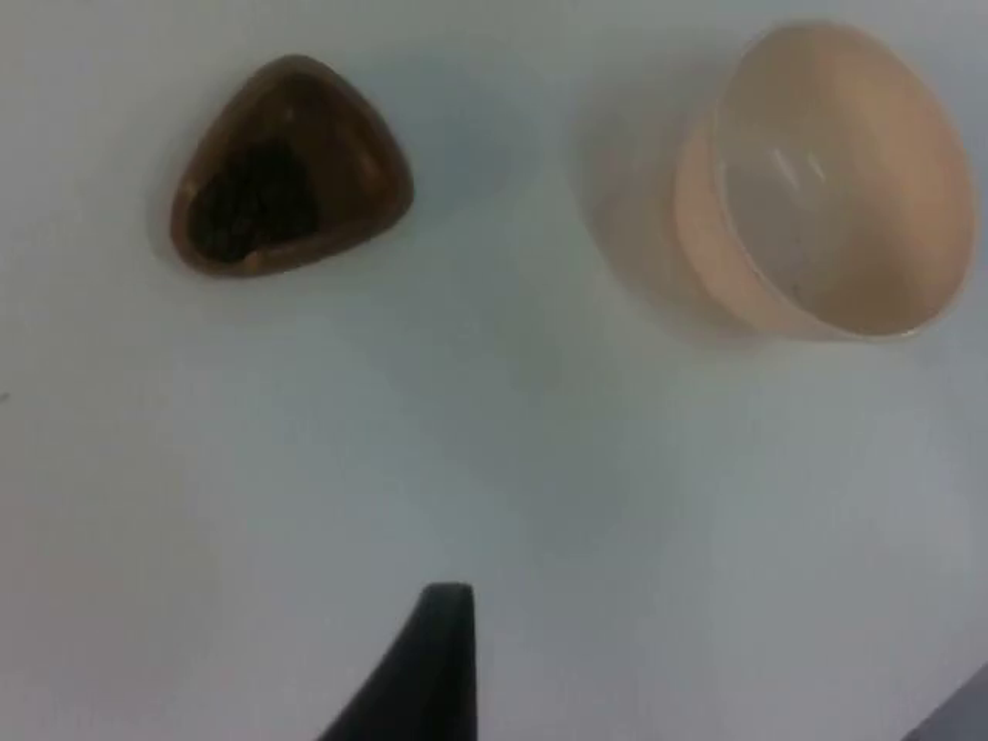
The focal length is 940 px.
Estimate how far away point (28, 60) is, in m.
0.354
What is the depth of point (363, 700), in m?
0.089
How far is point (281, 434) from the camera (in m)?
0.361
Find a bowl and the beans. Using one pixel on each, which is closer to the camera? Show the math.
Bowl: pixel (826, 176), depth ~ 48.1 cm
Beans: pixel (261, 193), depth ~ 36.0 cm
Depths: 36.0 < 48.1
Closer: beans
